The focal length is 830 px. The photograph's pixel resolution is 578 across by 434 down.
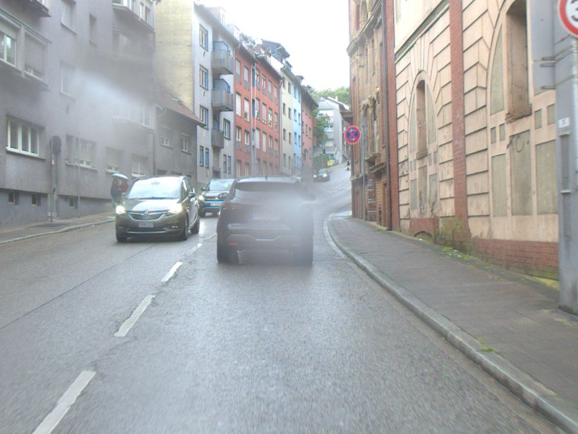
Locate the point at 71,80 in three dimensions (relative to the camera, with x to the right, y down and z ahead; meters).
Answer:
(-9.41, -5.58, 35.24)

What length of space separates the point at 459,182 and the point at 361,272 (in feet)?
10.8

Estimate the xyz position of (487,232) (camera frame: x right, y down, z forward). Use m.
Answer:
(3.46, 0.25, 14.64)

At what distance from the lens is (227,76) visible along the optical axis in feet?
218

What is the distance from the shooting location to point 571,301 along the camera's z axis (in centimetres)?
918

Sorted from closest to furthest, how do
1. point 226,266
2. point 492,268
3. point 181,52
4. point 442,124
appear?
point 492,268, point 226,266, point 442,124, point 181,52

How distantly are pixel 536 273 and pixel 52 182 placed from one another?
23913 millimetres

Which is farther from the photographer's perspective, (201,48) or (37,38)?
(201,48)

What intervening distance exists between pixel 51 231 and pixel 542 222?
1923 cm

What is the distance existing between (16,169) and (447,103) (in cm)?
1707

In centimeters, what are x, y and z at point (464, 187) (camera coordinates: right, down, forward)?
(334, -53, 1595)

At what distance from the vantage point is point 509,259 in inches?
528

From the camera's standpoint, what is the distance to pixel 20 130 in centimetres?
2956

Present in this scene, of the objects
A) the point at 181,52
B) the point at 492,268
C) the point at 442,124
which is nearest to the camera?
the point at 492,268

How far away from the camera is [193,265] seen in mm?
14895

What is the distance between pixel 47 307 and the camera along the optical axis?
10089 mm

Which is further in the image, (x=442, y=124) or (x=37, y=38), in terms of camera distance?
(x=37, y=38)

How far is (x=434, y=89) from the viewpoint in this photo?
59.8 feet

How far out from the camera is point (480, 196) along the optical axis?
1504cm

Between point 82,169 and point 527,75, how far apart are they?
25.9m

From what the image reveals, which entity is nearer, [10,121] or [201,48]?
[10,121]

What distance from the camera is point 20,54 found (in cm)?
2779

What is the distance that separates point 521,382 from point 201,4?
5255 centimetres
